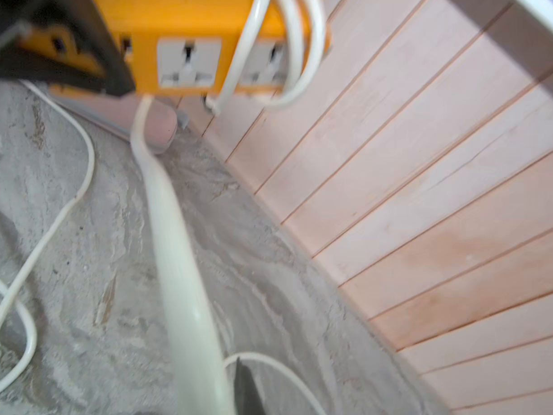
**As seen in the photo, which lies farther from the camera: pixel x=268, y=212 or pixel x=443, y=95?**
pixel x=268, y=212

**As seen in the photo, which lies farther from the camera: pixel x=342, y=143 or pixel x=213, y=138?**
pixel x=213, y=138

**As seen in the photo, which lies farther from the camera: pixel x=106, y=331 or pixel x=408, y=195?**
pixel x=408, y=195

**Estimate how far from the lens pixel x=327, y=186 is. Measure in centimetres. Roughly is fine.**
49

